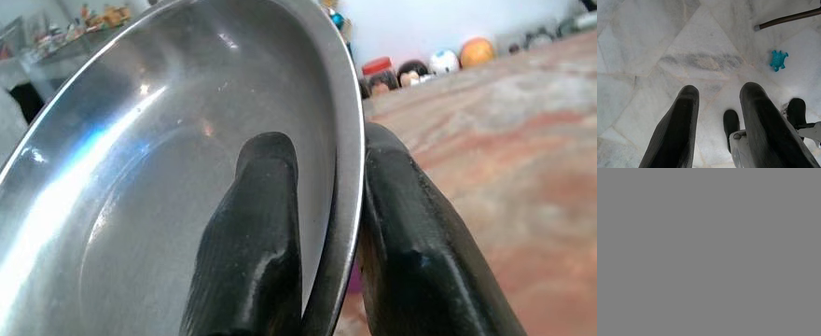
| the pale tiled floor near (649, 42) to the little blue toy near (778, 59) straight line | 0.593 metres |
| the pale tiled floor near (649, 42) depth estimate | 0.676 metres |
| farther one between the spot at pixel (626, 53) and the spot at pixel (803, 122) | The spot at pixel (626, 53) |
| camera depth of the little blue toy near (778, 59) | 0.607 metres |
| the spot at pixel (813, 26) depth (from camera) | 0.613 metres |
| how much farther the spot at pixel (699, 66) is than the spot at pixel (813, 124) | 0.175 metres |
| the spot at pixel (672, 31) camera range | 0.666 metres |
